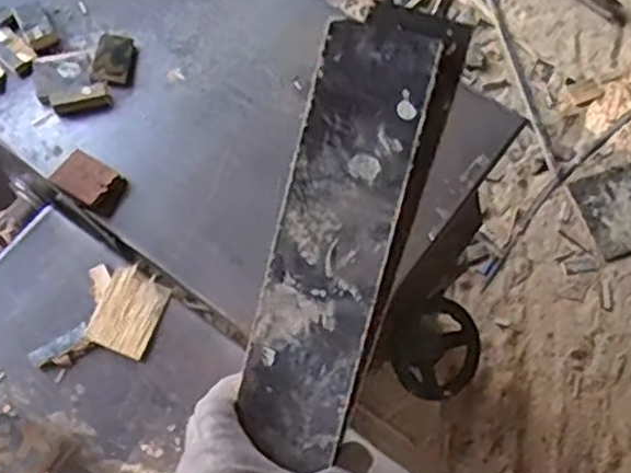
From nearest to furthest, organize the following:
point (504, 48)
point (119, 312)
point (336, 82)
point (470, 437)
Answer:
1. point (336, 82)
2. point (119, 312)
3. point (470, 437)
4. point (504, 48)

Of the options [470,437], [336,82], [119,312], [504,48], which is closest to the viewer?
[336,82]

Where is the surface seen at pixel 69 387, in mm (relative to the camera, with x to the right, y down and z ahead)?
(-242, 149, 750)

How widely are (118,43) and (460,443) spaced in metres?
0.92

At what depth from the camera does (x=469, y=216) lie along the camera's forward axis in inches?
39.23

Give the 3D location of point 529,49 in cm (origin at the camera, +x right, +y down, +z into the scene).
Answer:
(52.0, -45.1, 186.5)

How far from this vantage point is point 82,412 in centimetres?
73.9

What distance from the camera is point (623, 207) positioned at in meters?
1.68

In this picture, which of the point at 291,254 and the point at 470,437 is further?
the point at 470,437

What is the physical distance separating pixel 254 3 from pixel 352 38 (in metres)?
0.58

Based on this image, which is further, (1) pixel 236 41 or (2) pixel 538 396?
(2) pixel 538 396

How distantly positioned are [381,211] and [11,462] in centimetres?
45.3

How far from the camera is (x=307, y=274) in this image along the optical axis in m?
0.41

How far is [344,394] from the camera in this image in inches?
16.32

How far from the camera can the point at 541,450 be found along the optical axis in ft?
4.70

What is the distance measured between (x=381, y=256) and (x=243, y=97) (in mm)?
520

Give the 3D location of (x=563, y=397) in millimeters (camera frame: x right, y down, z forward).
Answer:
(497, 323, 1496)

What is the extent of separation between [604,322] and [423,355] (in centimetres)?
80.4

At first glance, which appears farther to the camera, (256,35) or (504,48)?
(504,48)

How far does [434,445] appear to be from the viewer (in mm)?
1356

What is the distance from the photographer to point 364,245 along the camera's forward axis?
1.347 feet

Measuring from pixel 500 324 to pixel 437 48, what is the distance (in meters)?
1.23

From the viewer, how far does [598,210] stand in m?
1.67
